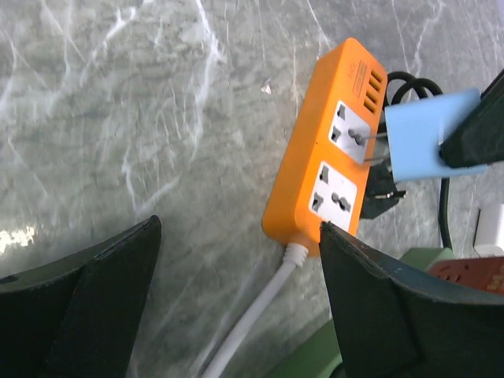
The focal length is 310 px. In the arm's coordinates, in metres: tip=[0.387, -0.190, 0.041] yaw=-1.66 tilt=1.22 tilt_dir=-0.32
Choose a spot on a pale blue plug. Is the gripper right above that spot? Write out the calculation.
Pale blue plug: pixel (419, 125)
Where the gripper would land: (213, 234)
Offset right in the image ≈ 0.074 m
Offset up in the image ≈ 0.052 m
Image right, in the arm's axes = (cos(yaw), sin(yaw)) = (cos(-1.66), sin(-1.66)) = (-0.089, -0.996)
Image up, in the arm's axes = (-sin(yaw), cos(yaw)) = (0.996, -0.089)
Move = offset right × image right + offset up × image up = 0.074 × (-0.089, -0.996) + 0.052 × (0.996, -0.089) = (0.045, -0.078) m
New position = tip + move = (0.387, -0.190) + (0.045, -0.078) = (0.432, -0.268) m
Length of the move = √(0.045² + (-0.078)²) = 0.090 m
Lined up (within 0.02 m)? 0.090 ≥ 0.02, so no
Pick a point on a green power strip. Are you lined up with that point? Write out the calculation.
Green power strip: pixel (317, 357)
Where the gripper would land: (213, 234)
Offset right in the image ≈ 0.060 m
Offset up in the image ≈ -0.067 m
Image right, in the arm's axes = (cos(yaw), sin(yaw)) = (cos(-1.66), sin(-1.66)) = (-0.089, -0.996)
Image up, in the arm's axes = (-sin(yaw), cos(yaw)) = (0.996, -0.089)
Move = offset right × image right + offset up × image up = 0.060 × (-0.089, -0.996) + (-0.067) × (0.996, -0.089) = (-0.072, -0.054) m
New position = tip + move = (0.387, -0.190) + (-0.072, -0.054) = (0.315, -0.244) m
Length of the move = √((-0.072)² + (-0.054)²) = 0.090 m
Lined up (within 0.02 m)? 0.090 ≥ 0.02, so no
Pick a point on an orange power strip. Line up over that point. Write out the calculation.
Orange power strip: pixel (319, 187)
Where the gripper would land: (213, 234)
Offset right in the image ≈ 0.052 m
Offset up in the image ≈ 0.028 m
Image right, in the arm's axes = (cos(yaw), sin(yaw)) = (cos(-1.66), sin(-1.66)) = (-0.089, -0.996)
Image up, in the arm's axes = (-sin(yaw), cos(yaw)) = (0.996, -0.089)
Move = offset right × image right + offset up × image up = 0.052 × (-0.089, -0.996) + 0.028 × (0.996, -0.089) = (0.023, -0.054) m
New position = tip + move = (0.387, -0.190) + (0.023, -0.054) = (0.410, -0.244) m
Length of the move = √(0.023² + (-0.054)²) = 0.059 m
Lined up to begin with (within 0.02 m)? 0.059 ≥ 0.02, so no
